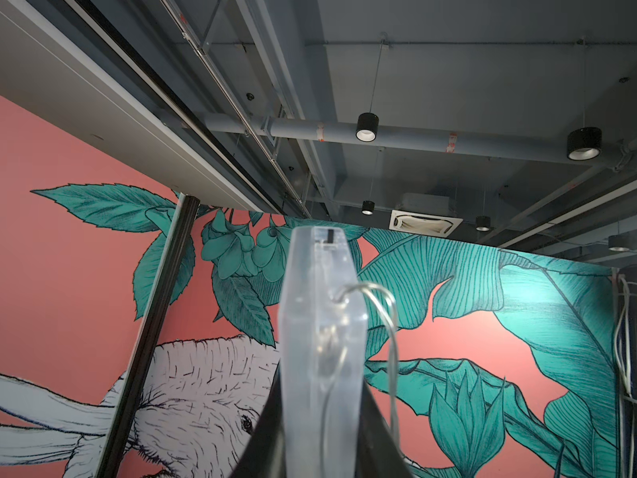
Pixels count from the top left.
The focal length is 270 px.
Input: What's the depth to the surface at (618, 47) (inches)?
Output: Estimated at 75.7 in.
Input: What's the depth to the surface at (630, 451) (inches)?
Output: Estimated at 18.8 in.
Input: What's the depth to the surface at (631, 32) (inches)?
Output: Estimated at 71.9 in.
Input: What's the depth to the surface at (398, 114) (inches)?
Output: Estimated at 123.4 in.
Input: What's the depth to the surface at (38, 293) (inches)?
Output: Estimated at 19.1 in.
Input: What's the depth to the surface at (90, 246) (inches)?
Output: Estimated at 21.9 in.
